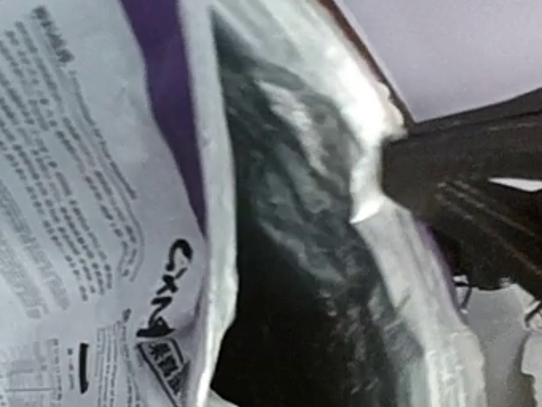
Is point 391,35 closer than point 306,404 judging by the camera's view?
No

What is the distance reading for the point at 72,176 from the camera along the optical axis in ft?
0.479

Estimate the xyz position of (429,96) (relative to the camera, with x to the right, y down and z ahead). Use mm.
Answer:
(226, -146, 727)

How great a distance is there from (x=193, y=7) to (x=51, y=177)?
0.248ft

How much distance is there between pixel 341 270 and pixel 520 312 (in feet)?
2.380

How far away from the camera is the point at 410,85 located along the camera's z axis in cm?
73.3

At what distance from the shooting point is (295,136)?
0.427 ft

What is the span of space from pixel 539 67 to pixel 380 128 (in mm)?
595

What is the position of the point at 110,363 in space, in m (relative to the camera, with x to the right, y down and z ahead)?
(-0.048, 0.050, 0.155)

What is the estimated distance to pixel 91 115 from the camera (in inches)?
5.39

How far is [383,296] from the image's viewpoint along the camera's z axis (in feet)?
0.449

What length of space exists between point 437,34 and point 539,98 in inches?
23.20

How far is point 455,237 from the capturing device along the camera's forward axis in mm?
142

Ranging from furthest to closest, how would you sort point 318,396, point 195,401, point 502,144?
point 318,396 → point 502,144 → point 195,401

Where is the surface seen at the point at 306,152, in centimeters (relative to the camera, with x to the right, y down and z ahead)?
(0.9, -1.2, 13.2)

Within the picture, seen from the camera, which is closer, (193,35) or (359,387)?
(193,35)

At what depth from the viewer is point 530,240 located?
142 millimetres

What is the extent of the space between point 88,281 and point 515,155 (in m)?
0.125

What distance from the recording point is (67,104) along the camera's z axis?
0.139 meters

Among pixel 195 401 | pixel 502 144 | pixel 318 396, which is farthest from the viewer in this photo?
pixel 318 396

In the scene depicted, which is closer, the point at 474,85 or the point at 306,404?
the point at 306,404

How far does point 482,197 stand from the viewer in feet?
0.461

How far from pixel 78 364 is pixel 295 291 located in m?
0.079
